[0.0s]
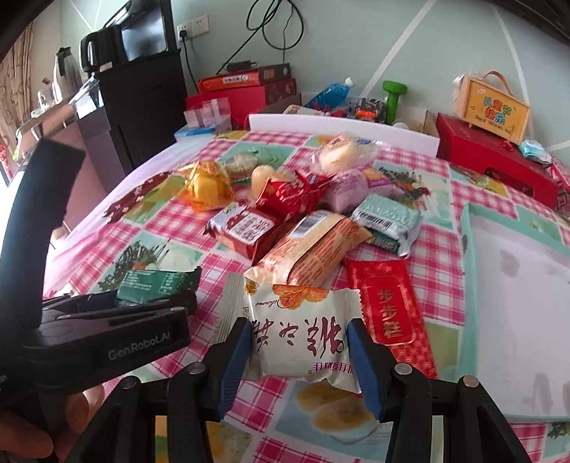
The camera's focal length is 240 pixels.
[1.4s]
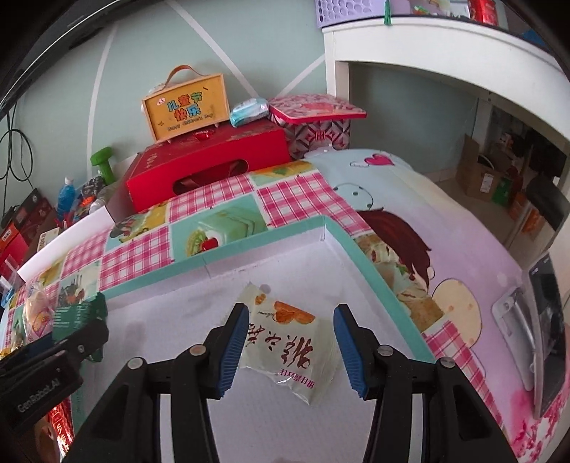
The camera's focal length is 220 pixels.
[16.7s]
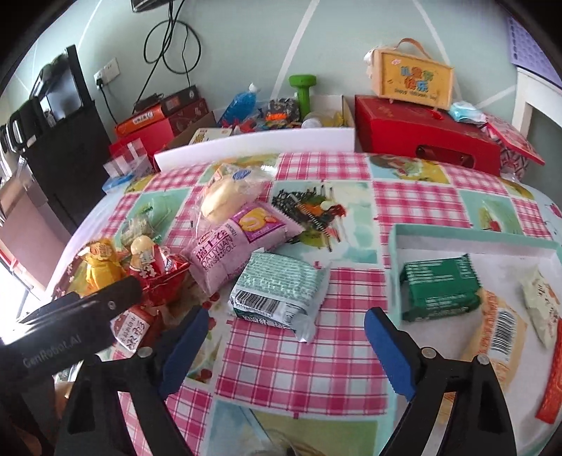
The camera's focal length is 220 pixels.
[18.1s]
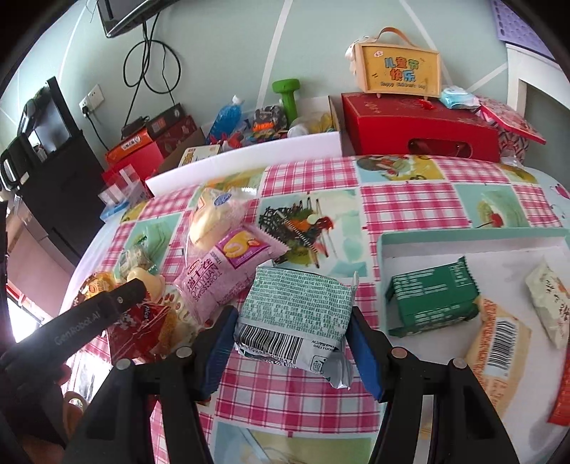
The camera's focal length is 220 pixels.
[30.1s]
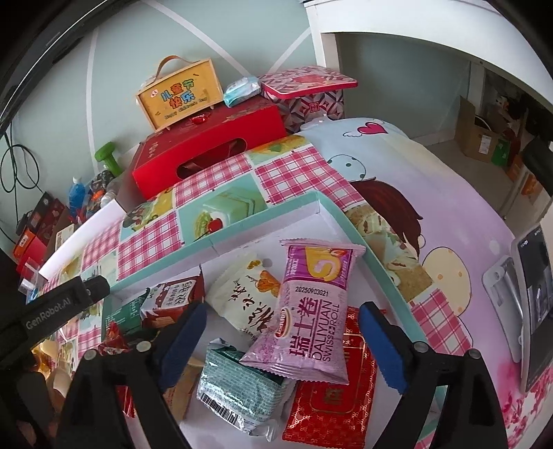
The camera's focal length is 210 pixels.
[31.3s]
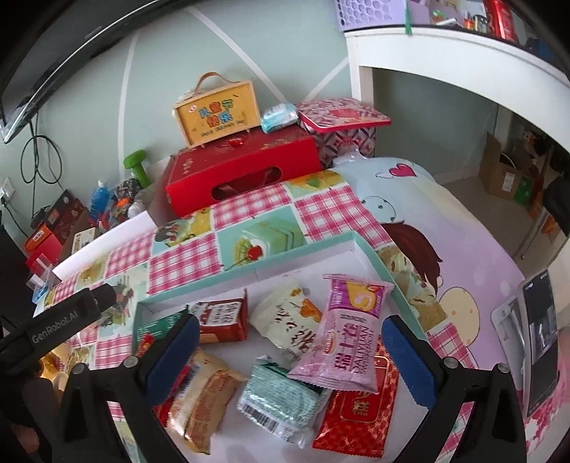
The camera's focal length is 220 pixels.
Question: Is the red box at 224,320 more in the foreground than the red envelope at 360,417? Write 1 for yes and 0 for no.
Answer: 0

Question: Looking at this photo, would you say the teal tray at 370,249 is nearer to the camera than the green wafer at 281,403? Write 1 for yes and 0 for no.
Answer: 0

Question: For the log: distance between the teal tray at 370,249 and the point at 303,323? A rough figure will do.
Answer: 0.10 metres

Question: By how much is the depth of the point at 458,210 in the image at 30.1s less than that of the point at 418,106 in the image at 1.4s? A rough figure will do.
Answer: 0.50 metres

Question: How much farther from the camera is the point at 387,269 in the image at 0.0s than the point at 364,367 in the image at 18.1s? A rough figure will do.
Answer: 0.11 metres

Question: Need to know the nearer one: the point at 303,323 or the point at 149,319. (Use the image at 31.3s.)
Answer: the point at 303,323

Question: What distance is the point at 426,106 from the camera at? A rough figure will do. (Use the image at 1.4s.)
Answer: 0.69 metres

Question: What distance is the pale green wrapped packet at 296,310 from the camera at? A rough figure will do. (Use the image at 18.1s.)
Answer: 0.11 metres

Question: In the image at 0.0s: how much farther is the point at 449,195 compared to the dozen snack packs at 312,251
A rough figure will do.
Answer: 0.10 metres

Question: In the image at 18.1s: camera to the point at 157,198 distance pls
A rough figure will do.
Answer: 0.36 metres

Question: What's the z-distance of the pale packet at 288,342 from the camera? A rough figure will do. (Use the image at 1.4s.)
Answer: 0.13 metres

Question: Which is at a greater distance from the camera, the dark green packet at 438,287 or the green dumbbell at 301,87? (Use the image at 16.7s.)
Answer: the green dumbbell

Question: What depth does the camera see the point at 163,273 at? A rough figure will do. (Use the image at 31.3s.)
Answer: 0.29 metres

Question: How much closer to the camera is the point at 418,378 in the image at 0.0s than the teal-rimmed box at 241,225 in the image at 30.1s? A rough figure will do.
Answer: 0.15 metres

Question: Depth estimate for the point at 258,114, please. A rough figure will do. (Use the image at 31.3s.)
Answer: 0.48 metres

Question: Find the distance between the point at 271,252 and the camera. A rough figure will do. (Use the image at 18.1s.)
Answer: 0.20 metres

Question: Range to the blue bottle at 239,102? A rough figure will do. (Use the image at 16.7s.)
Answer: 0.48 metres

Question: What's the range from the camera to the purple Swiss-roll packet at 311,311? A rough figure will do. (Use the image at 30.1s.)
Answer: 0.11 metres

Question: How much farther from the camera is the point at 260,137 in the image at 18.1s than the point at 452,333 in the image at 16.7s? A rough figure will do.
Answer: 0.33 metres

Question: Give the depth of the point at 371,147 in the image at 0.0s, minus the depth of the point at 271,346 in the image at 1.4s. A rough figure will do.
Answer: 0.14 metres

